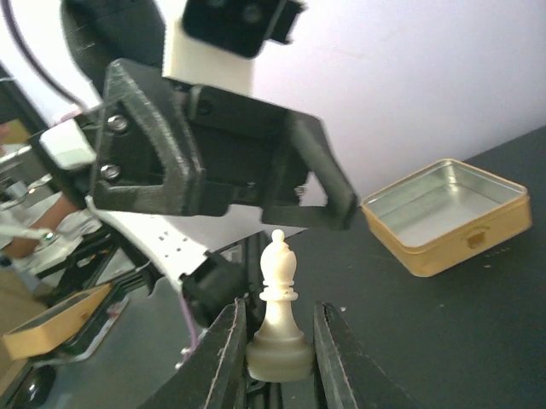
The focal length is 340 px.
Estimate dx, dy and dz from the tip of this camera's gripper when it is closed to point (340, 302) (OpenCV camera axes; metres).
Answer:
(0.104, 0.111, 0.404)

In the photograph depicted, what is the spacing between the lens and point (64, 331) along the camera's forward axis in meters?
0.649

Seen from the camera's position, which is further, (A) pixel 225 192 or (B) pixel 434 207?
(B) pixel 434 207

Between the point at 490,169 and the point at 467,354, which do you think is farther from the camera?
the point at 490,169

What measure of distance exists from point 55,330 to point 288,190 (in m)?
0.671

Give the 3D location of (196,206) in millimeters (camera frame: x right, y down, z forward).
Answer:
(-22, 0, 102)

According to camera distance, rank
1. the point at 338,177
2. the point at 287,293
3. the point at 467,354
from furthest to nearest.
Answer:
the point at 467,354, the point at 338,177, the point at 287,293

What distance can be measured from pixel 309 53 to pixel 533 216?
1.516 ft

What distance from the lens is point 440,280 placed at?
0.452 metres

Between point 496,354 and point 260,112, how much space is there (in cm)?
35.8

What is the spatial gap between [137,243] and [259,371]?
0.429 metres

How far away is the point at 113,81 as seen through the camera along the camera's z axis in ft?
0.458

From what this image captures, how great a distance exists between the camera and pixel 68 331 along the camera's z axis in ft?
2.147

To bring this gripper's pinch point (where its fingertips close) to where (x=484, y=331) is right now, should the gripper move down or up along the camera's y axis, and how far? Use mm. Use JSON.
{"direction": "down", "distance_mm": 107}

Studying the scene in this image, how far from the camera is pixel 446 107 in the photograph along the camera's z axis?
695mm

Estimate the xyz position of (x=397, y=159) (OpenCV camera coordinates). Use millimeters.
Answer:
(281, -101, 734)

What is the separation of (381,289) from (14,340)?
0.695 meters

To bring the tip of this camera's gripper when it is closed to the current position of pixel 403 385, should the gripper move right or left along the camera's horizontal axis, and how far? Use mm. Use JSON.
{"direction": "right", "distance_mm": 142}

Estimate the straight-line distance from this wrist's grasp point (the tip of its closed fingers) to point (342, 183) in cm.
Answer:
6.3

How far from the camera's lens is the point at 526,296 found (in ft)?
1.248

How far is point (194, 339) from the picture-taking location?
0.553 metres

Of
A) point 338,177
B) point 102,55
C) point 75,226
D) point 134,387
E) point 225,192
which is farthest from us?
point 75,226

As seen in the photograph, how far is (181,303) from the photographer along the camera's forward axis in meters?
0.679

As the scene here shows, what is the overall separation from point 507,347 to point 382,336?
13.1 centimetres

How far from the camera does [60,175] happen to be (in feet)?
1.488

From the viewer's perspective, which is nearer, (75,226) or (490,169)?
(490,169)

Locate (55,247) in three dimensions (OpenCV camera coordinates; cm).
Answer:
(-77.6, 15.2, 119.6)
